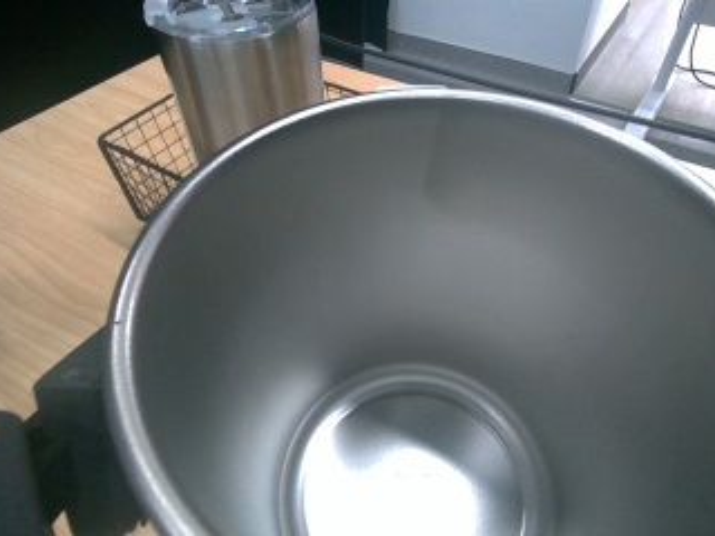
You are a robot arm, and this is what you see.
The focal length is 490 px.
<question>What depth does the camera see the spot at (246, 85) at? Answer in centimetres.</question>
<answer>25.8</answer>
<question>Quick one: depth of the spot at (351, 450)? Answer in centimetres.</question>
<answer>12.5</answer>
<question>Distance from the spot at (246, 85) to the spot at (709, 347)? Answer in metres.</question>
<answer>0.241</answer>
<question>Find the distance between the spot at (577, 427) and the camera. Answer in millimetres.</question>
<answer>106</answer>
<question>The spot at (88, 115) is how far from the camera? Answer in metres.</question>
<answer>0.522</answer>
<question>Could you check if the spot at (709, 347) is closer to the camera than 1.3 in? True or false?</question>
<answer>false</answer>
